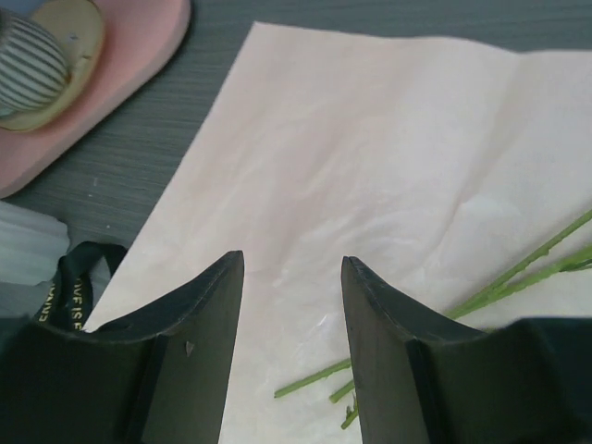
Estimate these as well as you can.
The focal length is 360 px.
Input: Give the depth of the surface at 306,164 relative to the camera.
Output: 33.1 cm
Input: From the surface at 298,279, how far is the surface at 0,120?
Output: 41.3 cm
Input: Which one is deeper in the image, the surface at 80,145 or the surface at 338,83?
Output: the surface at 80,145
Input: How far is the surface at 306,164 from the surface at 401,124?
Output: 8.9 cm
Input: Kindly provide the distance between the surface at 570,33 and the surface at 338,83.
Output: 18.5 cm
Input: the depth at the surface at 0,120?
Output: 42.9 cm
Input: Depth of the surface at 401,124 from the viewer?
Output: 30.7 cm
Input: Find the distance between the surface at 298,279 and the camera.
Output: 30.4 cm
